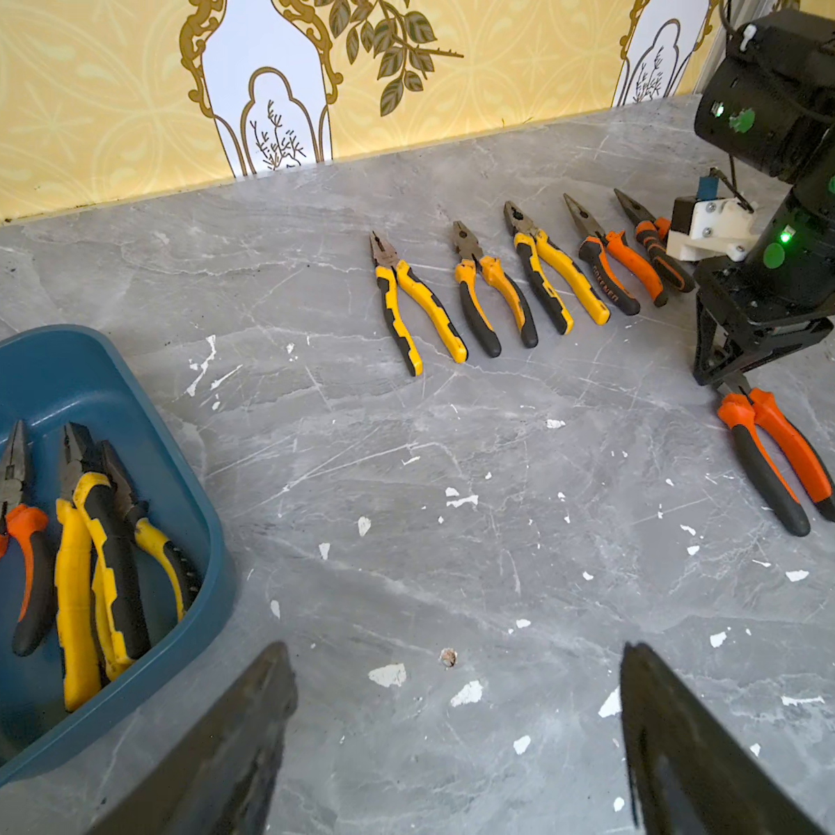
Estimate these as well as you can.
Report fingertip-to-small hand pliers at <74, 577> range. Report lengths in centimeters.
29.7
